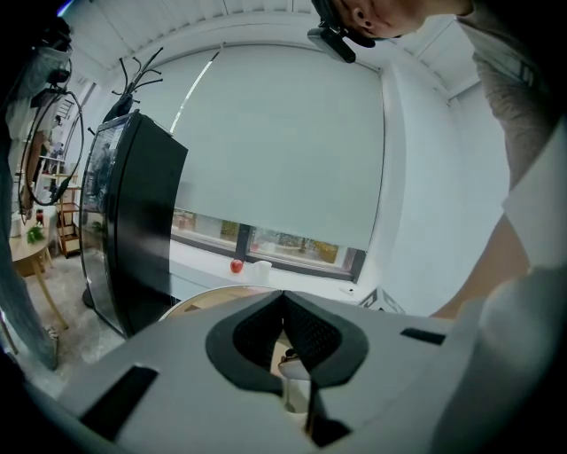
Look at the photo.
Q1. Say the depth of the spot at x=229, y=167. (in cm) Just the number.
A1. 82.3

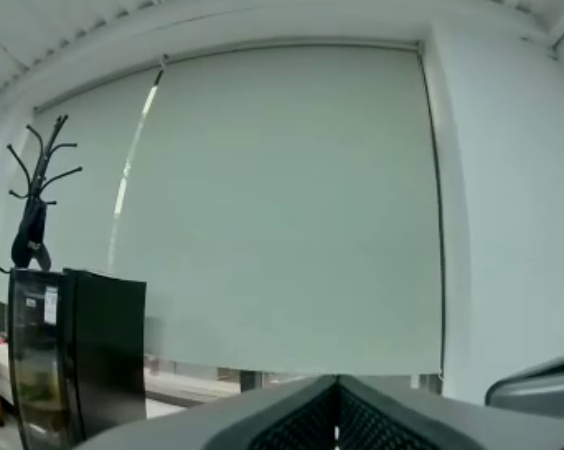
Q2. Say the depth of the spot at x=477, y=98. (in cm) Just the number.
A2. 94.5

